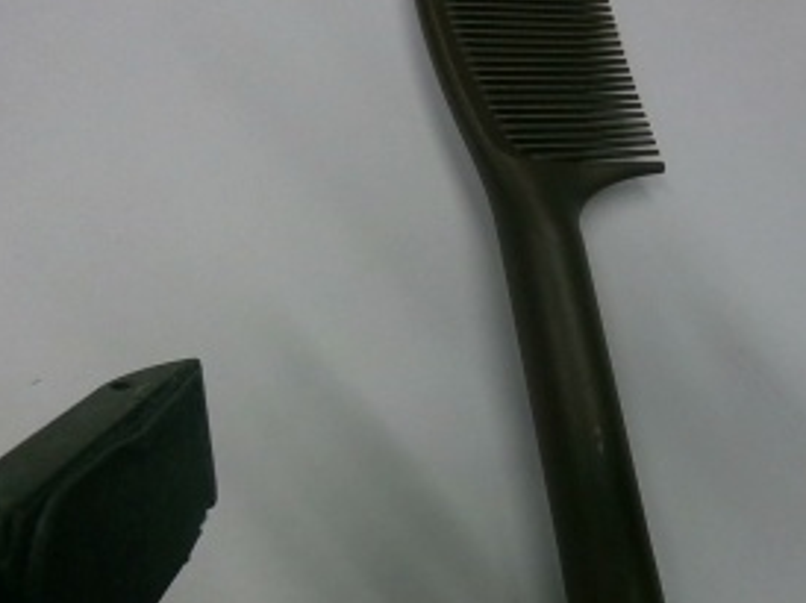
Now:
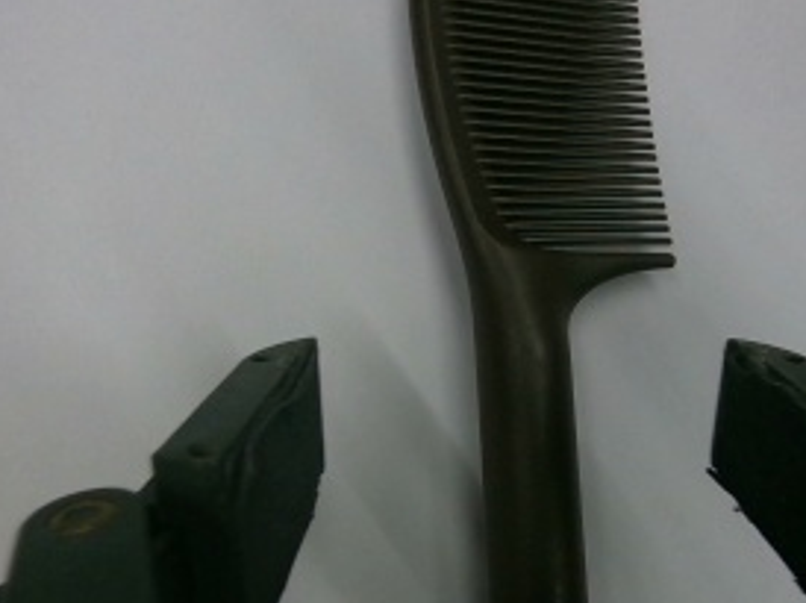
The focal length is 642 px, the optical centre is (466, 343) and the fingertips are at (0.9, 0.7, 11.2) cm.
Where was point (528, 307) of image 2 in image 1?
[540, 205]
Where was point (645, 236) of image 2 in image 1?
[634, 147]
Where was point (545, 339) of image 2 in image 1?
[561, 236]
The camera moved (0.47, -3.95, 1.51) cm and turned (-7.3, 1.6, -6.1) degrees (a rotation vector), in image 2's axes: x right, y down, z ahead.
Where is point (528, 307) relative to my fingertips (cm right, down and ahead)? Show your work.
Same point in image 1: (540, 205)
Lens distortion: small
With the camera's turn undone = (540, 205) rotated by (7.3, -1.6, 6.1) degrees = (543, 125)
Shift in y = 125 − 307 = -182 px
Pixels from centre = 125 − 343 = -218 px
Depth = (focal length × move down − pixels from centre × move ahead) ÷ shift = (642 × (-3.95) − (-218) × 1.51) ÷ (-182) = (-2535.9 − (-329.18)) ÷ (-182) = -2206.72 ÷ (-182) = 12.1 cm
Right of the camera = (x − centre x) × depth ÷ focal length = (528 − 466) × 12.1 ÷ 642 = 1.2 cm
Down from the camera = (y − centre y) × depth ÷ focal length = (307 − 343) × 12.1 ÷ 642 = -0.7 cm
Offset = (right, down, depth) − fingertips = (1.2, -0.7, 12.1) − (0.9, 0.7, 11.2) = (0.3, -1.4, 0.9) cm
Between the fingers? maybe
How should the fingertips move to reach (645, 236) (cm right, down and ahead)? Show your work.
Same point in image 1: (634, 147)
Lens distortion: small
With the camera's turn undone = (634, 147) rotated by (7.3, -1.6, 6.1) degrees = (647, 75)
Shift in y = 75 − 236 = -161 px
Pixels from centre = 75 − 343 = -268 px
Depth = (focal length × move down − pixels from centre × move ahead) ÷ shift = (642 × (-3.95) − (-268) × 1.51) ÷ (-161) = (-2535.9 − (-404.68)) ÷ (-161) = -2131.22 ÷ (-161) = 13.2 cm
Right of the camera = (x − centre x) × depth ÷ focal length = (645 − 466) × 13.2 ÷ 642 = 3.7 cm
Down from the camera = (y − centre y) × depth ÷ focal length = (236 − 343) × 13.2 ÷ 642 = -2.2 cm
Offset = (right, down, depth) − fingertips = (3.7, -2.2, 13.2) − (0.9, 0.7, 11.2) = (2.8, -2.9, 2.0) cm
Between the fingers? no
